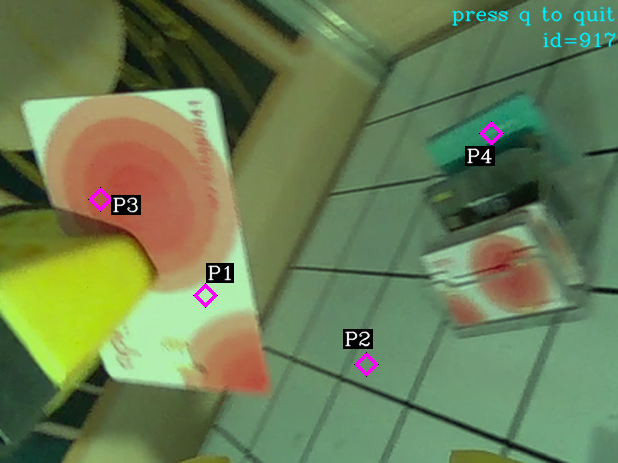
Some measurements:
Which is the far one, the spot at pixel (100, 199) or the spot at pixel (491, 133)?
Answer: the spot at pixel (491, 133)
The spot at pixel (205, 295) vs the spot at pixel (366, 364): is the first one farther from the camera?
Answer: no
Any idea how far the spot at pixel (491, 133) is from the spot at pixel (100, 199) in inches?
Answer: approximately 11.7 inches
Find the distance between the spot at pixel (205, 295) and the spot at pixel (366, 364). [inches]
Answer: approximately 14.2 inches
